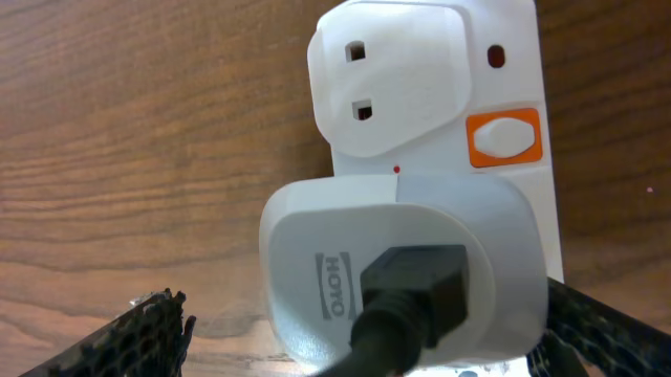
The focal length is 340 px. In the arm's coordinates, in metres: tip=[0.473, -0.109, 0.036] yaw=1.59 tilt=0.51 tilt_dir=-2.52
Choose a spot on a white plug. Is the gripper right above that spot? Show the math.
White plug: pixel (315, 242)
Spot straight below the gripper: (331, 311)
Offset right in the image ≈ 0.000 m
Offset up in the image ≈ 0.022 m
Image right, in the arm's axes = (cos(yaw), sin(yaw)) = (cos(1.59), sin(1.59)) = (-0.019, 1.000)
Image up, in the arm's axes = (-sin(yaw), cos(yaw)) = (-1.000, -0.019)
Move = offset right × image right + offset up × image up = 0.000 × (-0.019, 1.000) + 0.022 × (-1.000, -0.019) = (-0.022, 0.000) m
Goal = tip + move = (0.473, -0.109) + (-0.022, 0.000) = (0.451, -0.109) m
Distance to move = √((-0.022)² + 0.000²) = 0.022 m
Lined up (within 0.02 m)? 0.022 ≥ 0.02, so no
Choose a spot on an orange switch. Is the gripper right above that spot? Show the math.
Orange switch: pixel (503, 138)
Spot straight below the gripper: (331, 311)
Offset right in the image ≈ 0.046 m
Offset up in the image ≈ 0.049 m
Image right, in the arm's axes = (cos(yaw), sin(yaw)) = (cos(1.59), sin(1.59)) = (-0.019, 1.000)
Image up, in the arm's axes = (-sin(yaw), cos(yaw)) = (-1.000, -0.019)
Move = offset right × image right + offset up × image up = 0.046 × (-0.019, 1.000) + 0.049 × (-1.000, -0.019) = (-0.050, 0.045) m
Goal = tip + move = (0.473, -0.109) + (-0.050, 0.045) = (0.423, -0.064) m
Distance to move = √((-0.050)² + 0.045²) = 0.067 m
Lined up (within 0.02 m)? 0.067 ≥ 0.02, so no
